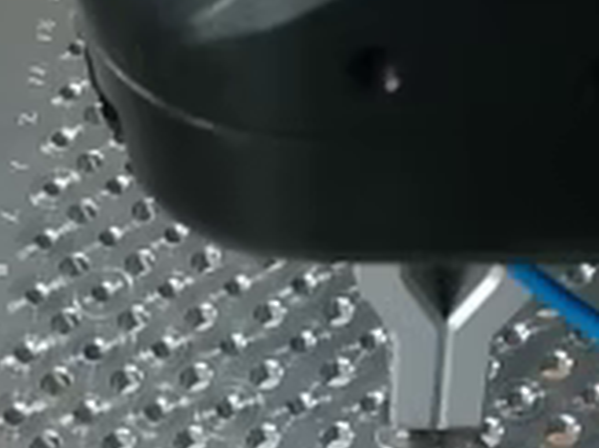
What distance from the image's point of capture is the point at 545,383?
0.973 ft

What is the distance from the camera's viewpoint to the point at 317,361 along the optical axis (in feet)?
1.02

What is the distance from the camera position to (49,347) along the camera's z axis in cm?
32.4

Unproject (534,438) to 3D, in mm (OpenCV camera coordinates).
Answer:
(62, 57, 288)

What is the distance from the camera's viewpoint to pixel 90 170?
0.36m

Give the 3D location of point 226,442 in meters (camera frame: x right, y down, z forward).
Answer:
(-0.020, 0.059, 0.299)

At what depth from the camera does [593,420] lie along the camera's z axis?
289 mm

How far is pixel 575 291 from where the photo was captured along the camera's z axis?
0.31m

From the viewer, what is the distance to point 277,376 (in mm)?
311

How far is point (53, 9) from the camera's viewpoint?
40.7cm

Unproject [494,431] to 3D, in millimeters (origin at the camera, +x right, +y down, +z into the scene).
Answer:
(52, 55, 292)

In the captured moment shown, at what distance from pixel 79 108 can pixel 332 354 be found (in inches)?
5.05

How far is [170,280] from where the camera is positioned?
332 mm
